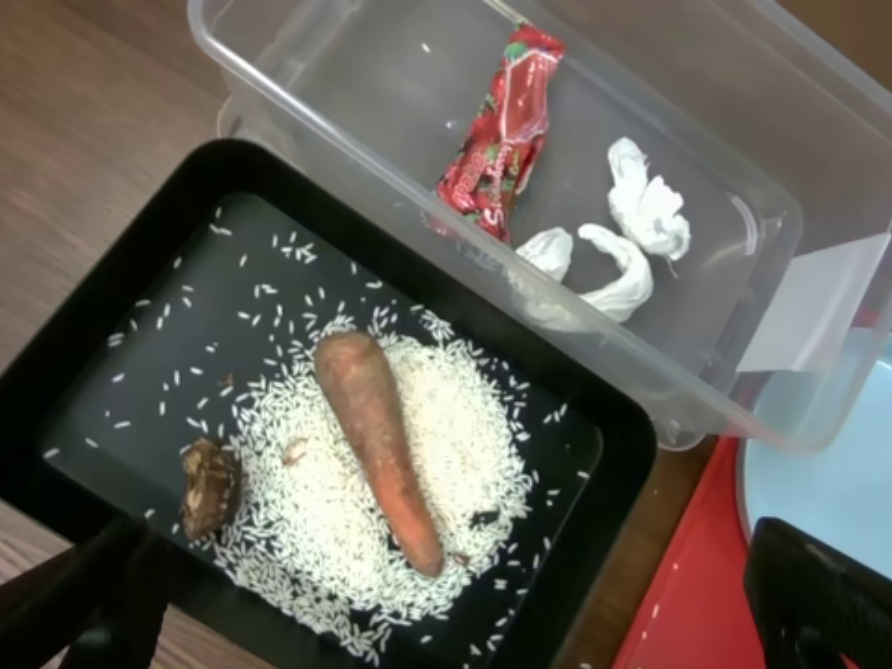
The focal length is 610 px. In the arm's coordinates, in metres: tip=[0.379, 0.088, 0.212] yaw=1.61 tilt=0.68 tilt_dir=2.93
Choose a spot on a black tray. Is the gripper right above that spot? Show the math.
Black tray: at (69, 374)
Where the gripper would land: (369, 486)
Gap right in the picture ≈ -0.145 m
Gap up in the picture ≈ 0.051 m
Picture right, in the arm's axes = (cos(yaw), sin(yaw)) = (cos(1.61), sin(1.61)) = (-0.039, 0.999)
Picture up, in the arm's axes = (-sin(yaw), cos(yaw)) = (-0.999, -0.039)
Move = gap right × picture right + gap up × picture up = -0.145 × (-0.039, 0.999) + 0.051 × (-0.999, -0.039) = (-0.045, -0.147) m
Target = tip + move = (0.379, 0.088) + (-0.045, -0.147) = (0.334, -0.059) m
Length of the move = √((-0.045)² + (-0.147)²) = 0.154 m
Lined up (within 0.02 m)? 0.154 ≥ 0.02, so no
